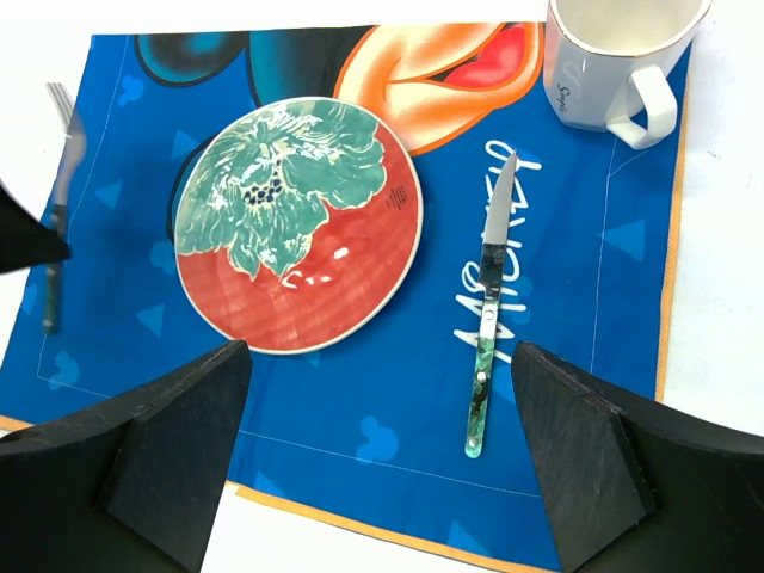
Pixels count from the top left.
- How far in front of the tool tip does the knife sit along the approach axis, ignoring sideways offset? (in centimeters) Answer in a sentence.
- In the gripper's forward direction, the gap from the tips to the knife measures 13.9 cm.
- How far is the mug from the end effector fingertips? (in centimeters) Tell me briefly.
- Distance from the fingertips to the mug: 22.5 cm.
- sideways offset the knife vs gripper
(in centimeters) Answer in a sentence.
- The lateral offset of the knife from the gripper fingertips is 8.1 cm right.
